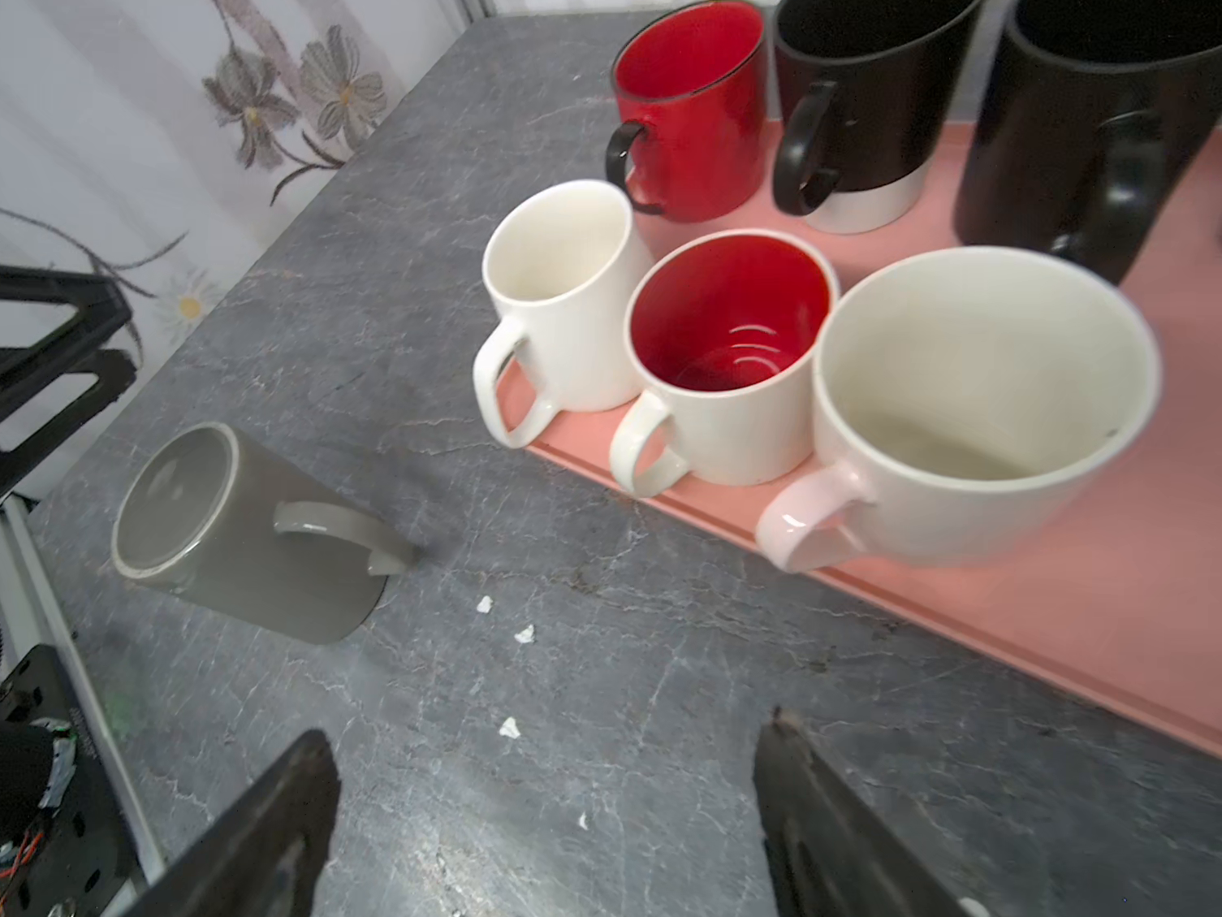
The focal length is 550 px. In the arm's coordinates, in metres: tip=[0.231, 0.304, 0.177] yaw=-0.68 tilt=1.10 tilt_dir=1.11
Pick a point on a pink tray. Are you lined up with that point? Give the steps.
Pink tray: pixel (1175, 529)
Spot straight below the gripper: (694, 805)
Error right in the image ≈ 0.191 m
Error up in the image ≈ 0.079 m
Image right, in the arm's axes = (cos(yaw), sin(yaw)) = (cos(-0.68), sin(-0.68)) = (0.778, -0.629)
Image up, in the arm's axes = (-sin(yaw), cos(yaw)) = (0.629, 0.778)
Move = error right × image right + error up × image up = 0.191 × (0.778, -0.629) + 0.079 × (0.629, 0.778) = (0.198, -0.059) m
Goal = tip + move = (0.231, 0.304) + (0.198, -0.059) = (0.429, 0.245) m
Length of the move = √(0.198² + (-0.059)²) = 0.207 m
Lined up (within 0.02 m)? 0.207 ≥ 0.02, so no
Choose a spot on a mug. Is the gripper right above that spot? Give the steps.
Mug: pixel (247, 537)
Spot straight below the gripper: (694, 805)
Error right in the image ≈ -0.169 m
Error up in the image ≈ 0.098 m
Image right, in the arm's axes = (cos(yaw), sin(yaw)) = (cos(-0.68), sin(-0.68)) = (0.778, -0.629)
Image up, in the arm's axes = (-sin(yaw), cos(yaw)) = (0.629, 0.778)
Move = error right × image right + error up × image up = -0.169 × (0.778, -0.629) + 0.098 × (0.629, 0.778) = (-0.070, 0.183) m
Goal = tip + move = (0.231, 0.304) + (-0.070, 0.183) = (0.161, 0.487) m
Length of the move = √((-0.070)² + 0.183²) = 0.196 m
Lined up (within 0.02 m)? 0.196 ≥ 0.02, so no
